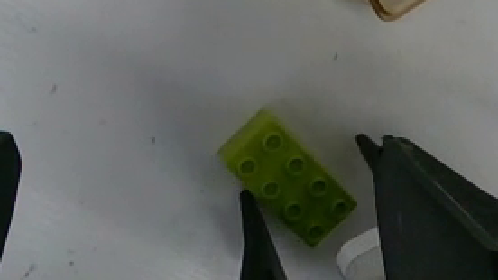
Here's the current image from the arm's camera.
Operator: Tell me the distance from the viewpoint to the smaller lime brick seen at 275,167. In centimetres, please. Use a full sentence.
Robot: The smaller lime brick seen at 275,167 sits 33.0 cm from the camera.
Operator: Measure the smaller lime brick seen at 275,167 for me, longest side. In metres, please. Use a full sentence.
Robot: The physical length of the smaller lime brick seen at 275,167 comes to roughly 0.066 m.
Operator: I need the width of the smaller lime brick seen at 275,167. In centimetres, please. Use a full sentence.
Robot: From the image, the width of the smaller lime brick seen at 275,167 is estimated at 3.2 cm.
